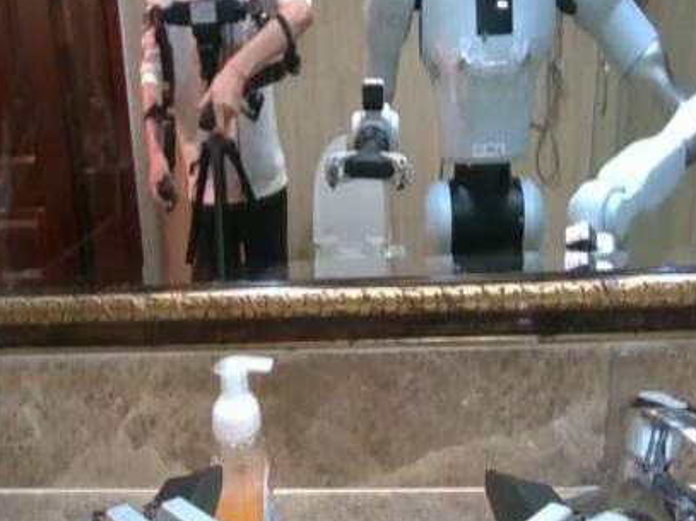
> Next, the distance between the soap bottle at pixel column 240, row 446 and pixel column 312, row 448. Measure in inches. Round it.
5
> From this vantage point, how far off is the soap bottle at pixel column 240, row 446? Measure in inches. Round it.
17
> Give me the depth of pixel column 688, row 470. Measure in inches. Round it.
20
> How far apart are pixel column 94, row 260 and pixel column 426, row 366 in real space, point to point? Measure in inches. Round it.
61
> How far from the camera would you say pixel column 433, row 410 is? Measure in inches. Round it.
21
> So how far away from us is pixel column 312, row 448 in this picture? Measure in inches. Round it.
21
